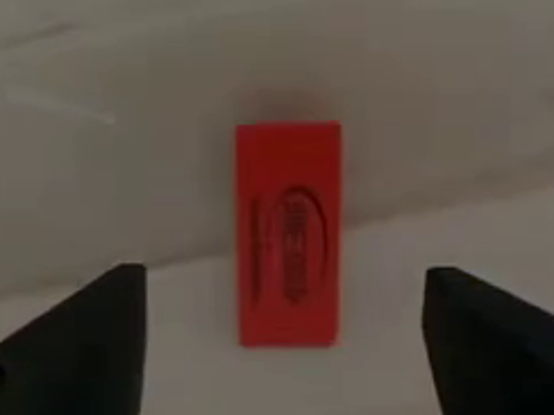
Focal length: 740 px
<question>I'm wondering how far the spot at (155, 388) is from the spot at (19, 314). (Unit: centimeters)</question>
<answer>3.3 centimeters.</answer>
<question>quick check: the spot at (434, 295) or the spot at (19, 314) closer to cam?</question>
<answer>The spot at (434, 295).</answer>
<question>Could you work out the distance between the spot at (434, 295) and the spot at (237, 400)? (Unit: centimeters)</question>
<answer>7.2 centimeters.</answer>
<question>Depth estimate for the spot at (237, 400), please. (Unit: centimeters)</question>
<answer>16.2 centimeters.</answer>
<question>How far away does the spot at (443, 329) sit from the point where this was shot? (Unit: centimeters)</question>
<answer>10.0 centimeters.</answer>
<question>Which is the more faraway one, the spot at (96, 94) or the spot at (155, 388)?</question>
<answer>The spot at (155, 388).</answer>
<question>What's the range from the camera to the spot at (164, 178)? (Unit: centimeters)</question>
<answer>14.3 centimeters.</answer>
